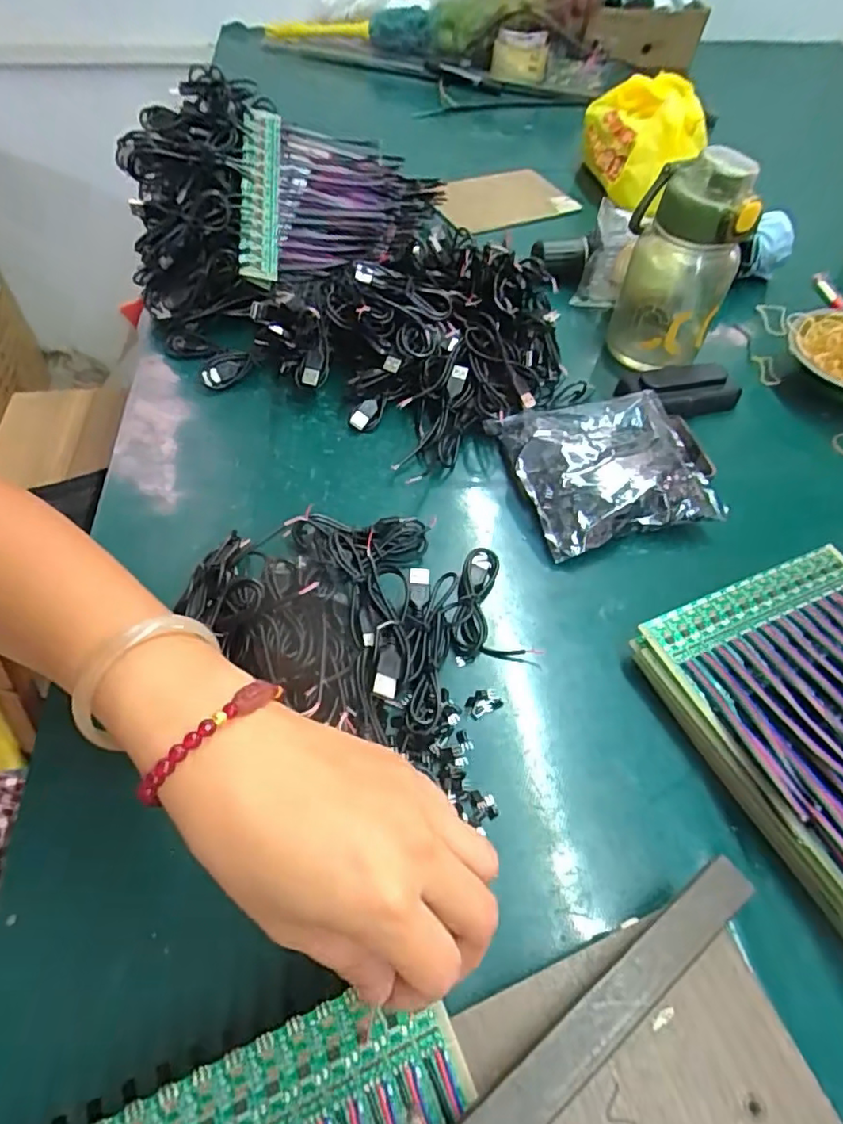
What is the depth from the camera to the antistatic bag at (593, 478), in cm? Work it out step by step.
Opposite edges: (519, 490), (697, 443)
Physical size across the line of sight ≈ 14.4 cm
Size in pixels = sqrt((697 - 519)^2 + (490 - 443)^2) = 184 px
Focal length ≈ 600 px
Depth = focal length * physical size / size in pixels = 600 * 14.4 / 184 = 47.0 cm
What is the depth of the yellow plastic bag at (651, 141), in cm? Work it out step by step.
Opposite edges: (590, 174), (693, 85)
Physical size across the line of sight ≈ 15.9 cm
Size in pixels = sqrt((693 - 590)^2 + (174 - 85)^2) = 136 px
Depth = focal length * physical size / size in pixels = 600 * 15.9 / 136 = 70.1 cm
